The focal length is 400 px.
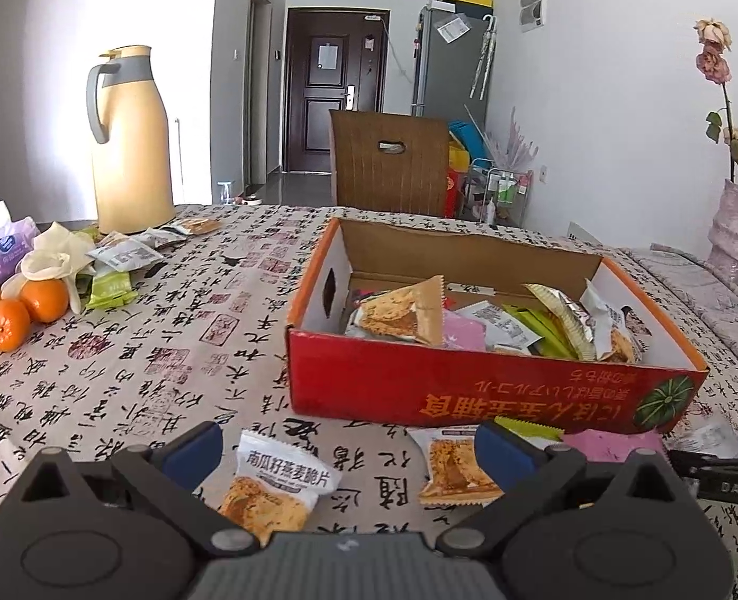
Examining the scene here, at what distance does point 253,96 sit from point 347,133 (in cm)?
294.7

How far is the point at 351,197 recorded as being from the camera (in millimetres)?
1160

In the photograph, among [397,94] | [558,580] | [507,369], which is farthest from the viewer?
[397,94]

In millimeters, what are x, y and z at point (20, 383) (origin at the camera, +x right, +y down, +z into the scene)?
(-294, 65, 232)

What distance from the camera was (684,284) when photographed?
21.80 inches

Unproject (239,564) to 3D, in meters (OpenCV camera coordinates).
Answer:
(-0.020, 0.040, 0.048)

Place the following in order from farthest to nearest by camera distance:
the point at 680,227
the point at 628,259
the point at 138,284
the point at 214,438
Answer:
the point at 680,227
the point at 628,259
the point at 138,284
the point at 214,438

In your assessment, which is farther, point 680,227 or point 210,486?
point 680,227

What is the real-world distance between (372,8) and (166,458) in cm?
488.7

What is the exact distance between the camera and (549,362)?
0.716ft

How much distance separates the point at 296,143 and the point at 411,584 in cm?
482.7

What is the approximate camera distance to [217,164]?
2602mm

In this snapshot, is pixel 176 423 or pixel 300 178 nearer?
pixel 176 423

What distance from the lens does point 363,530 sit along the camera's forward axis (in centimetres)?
18.3

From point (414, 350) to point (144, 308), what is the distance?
28.6cm

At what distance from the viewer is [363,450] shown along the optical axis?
0.233m

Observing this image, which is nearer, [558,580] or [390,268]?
[558,580]

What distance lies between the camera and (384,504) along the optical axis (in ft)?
0.656

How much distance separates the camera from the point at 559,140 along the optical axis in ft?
5.261

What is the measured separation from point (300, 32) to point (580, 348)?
4.803 m

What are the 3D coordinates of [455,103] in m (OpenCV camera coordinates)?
(0.663, -1.500, 2.709)

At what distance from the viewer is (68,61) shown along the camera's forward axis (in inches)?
75.96

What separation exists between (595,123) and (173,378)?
165.7cm
